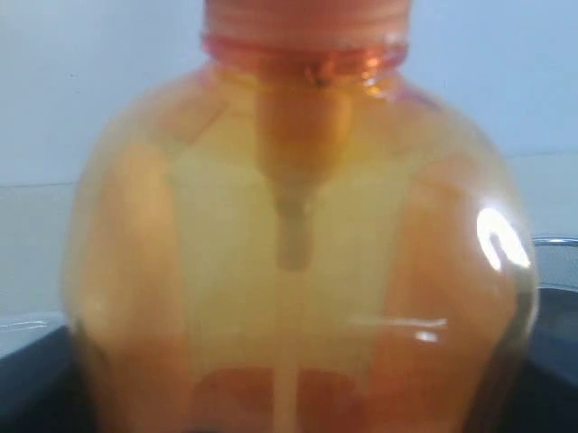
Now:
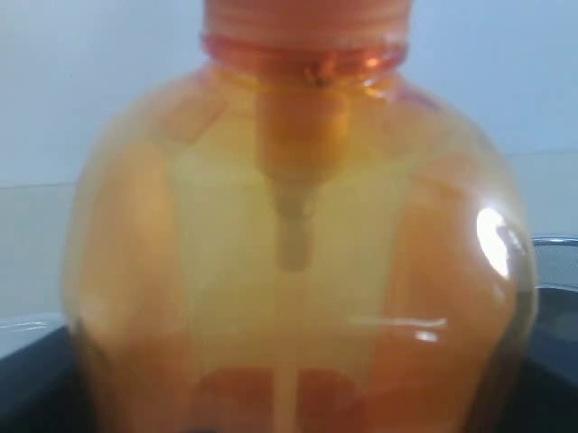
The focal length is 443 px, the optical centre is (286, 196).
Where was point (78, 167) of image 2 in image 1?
[79, 167]
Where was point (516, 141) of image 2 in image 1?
[517, 140]
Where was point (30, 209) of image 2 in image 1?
[31, 209]
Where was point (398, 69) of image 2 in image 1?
[399, 69]
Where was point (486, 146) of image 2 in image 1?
[487, 146]
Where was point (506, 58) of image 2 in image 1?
[507, 57]
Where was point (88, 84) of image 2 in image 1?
[89, 84]
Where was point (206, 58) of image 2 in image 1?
[206, 58]
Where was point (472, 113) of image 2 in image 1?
[473, 112]
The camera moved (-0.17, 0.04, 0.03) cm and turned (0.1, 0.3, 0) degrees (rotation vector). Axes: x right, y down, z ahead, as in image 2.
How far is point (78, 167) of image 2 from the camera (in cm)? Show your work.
Same point in image 1: (79, 167)
Lens distortion: small
Without the rotation = (79, 167) rotated by (-0.1, -0.3, 0) degrees = (76, 168)
Shift in x = 76 - 78 = -2 px, too small to triangulate
Depth by eye: about 46.7 cm
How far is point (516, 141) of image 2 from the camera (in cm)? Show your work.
Same point in image 1: (517, 140)
Lens distortion: small
Without the rotation = (517, 140) rotated by (-0.1, -0.3, 0) degrees = (514, 141)
Shift in x = 514 - 516 = -2 px, too small to triangulate
Depth by eye: about 54.1 cm
